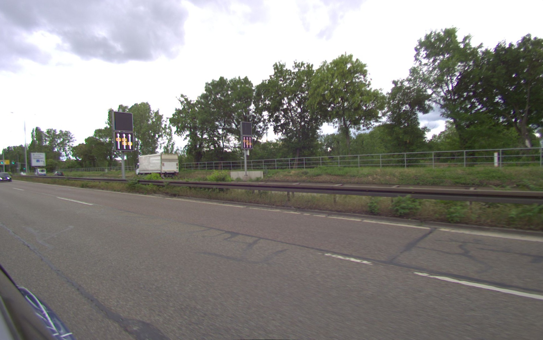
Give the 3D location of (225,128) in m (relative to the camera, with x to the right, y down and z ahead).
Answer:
(-7.57, -7.20, 51.47)

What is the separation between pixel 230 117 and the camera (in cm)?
4320

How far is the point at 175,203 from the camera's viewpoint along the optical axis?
13756 mm

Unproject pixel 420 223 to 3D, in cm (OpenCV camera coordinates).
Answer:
(403, 138, 742)

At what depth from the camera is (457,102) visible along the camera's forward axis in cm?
2306

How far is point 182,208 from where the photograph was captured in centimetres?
1182

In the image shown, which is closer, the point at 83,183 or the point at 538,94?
the point at 538,94

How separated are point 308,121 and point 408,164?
48.3ft

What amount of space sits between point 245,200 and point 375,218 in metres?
5.86

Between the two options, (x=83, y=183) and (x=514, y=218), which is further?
(x=83, y=183)

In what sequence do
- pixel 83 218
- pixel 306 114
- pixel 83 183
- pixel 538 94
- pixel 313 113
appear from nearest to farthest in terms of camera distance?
pixel 83 218, pixel 538 94, pixel 83 183, pixel 313 113, pixel 306 114

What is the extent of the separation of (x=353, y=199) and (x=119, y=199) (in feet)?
42.0

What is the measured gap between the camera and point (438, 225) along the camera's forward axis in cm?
711

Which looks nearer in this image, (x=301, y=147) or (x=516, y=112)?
(x=516, y=112)

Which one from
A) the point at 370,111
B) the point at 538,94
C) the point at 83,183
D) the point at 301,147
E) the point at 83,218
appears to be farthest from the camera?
the point at 301,147

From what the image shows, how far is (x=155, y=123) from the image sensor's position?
209 feet

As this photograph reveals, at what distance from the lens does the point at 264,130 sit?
42285 mm

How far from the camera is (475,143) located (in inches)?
930

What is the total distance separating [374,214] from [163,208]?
8.30 metres

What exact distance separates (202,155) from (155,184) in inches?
1387

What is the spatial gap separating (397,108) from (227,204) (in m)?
21.4

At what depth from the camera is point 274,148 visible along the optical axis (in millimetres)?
43461

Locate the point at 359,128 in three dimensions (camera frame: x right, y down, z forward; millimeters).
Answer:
(11053, -4723, 33827)
